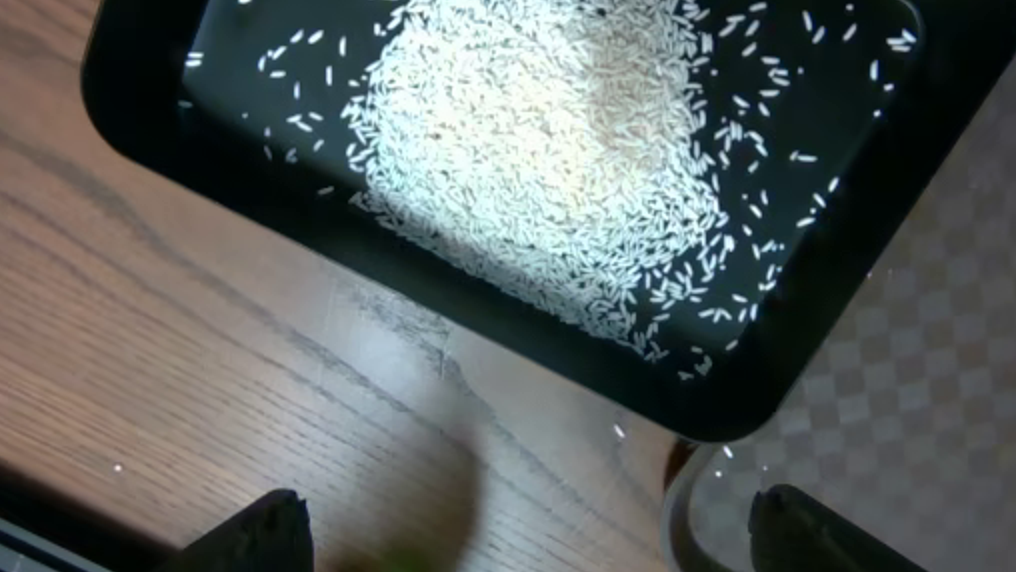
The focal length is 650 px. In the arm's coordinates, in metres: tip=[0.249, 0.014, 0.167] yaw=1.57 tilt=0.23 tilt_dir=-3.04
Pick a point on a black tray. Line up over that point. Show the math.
Black tray: at (193, 143)
Where the gripper would land: (533, 279)
Error right in the picture: about -0.136 m
Error up in the picture: about 0.054 m
Picture right, in the arm's axes = (cos(yaw), sin(yaw)) = (cos(1.57), sin(1.57)) = (0.001, 1.000)
Picture up, in the arm's axes = (-sin(yaw), cos(yaw)) = (-1.000, 0.001)
Move = error right * picture right + error up * picture up = -0.136 * (0.001, 1.000) + 0.054 * (-1.000, 0.001) = (-0.054, -0.136) m
Target = tip + move = (0.249, 0.014) + (-0.054, -0.136) = (0.195, -0.122) m
Distance to move = sqrt((-0.054)^2 + (-0.136)^2) = 0.146 m
Lined up to begin with (within 0.02 m)? 0.146 >= 0.02, so no
